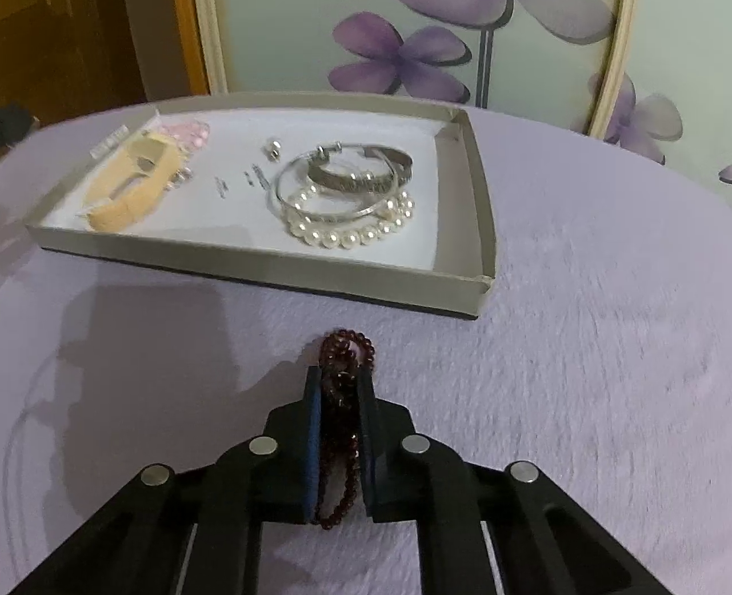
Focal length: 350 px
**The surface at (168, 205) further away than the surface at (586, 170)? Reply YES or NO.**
NO

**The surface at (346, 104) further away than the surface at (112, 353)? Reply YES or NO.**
YES

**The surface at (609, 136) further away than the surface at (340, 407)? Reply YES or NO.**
YES

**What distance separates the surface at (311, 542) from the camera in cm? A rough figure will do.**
10 centimeters

